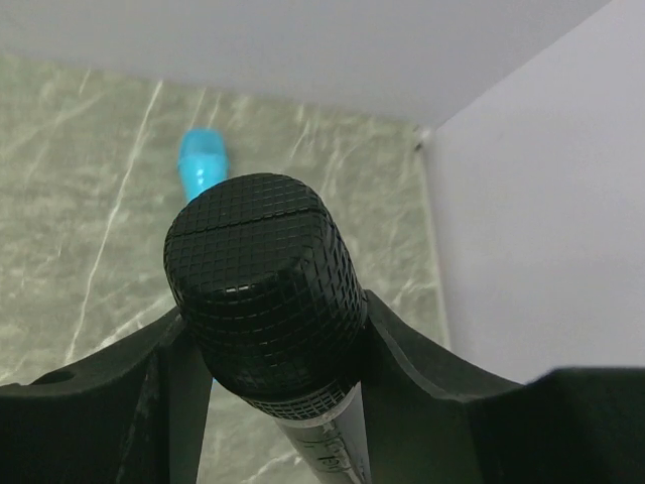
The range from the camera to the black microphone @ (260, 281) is 3.4 in.
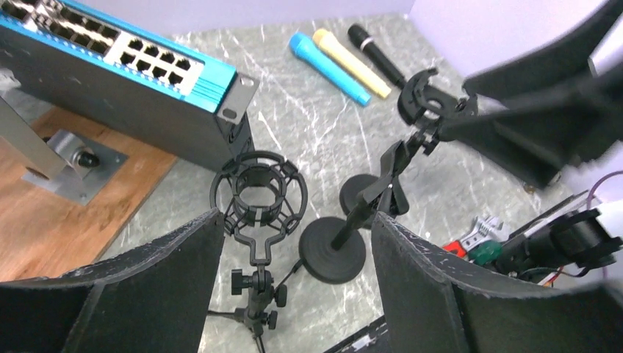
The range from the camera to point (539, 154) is 7.8 in.
